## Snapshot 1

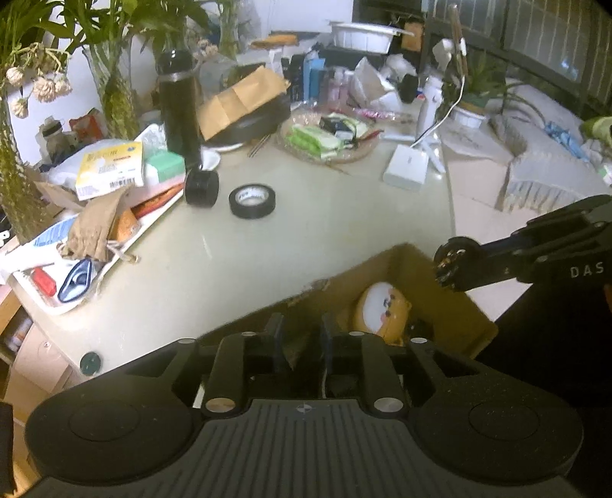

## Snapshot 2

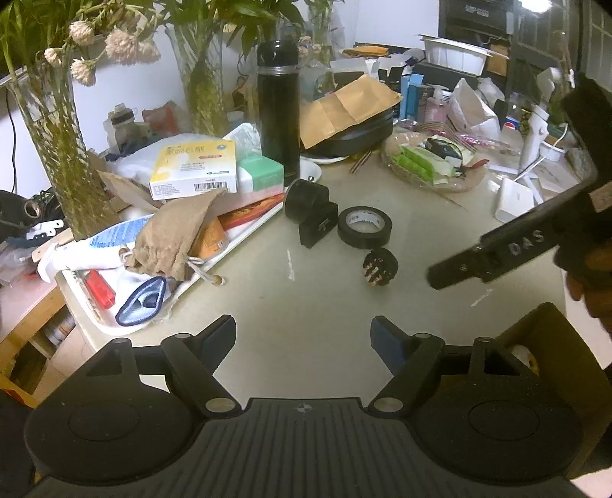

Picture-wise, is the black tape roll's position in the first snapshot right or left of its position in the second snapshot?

left

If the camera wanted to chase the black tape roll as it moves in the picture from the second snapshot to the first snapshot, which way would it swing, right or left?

left

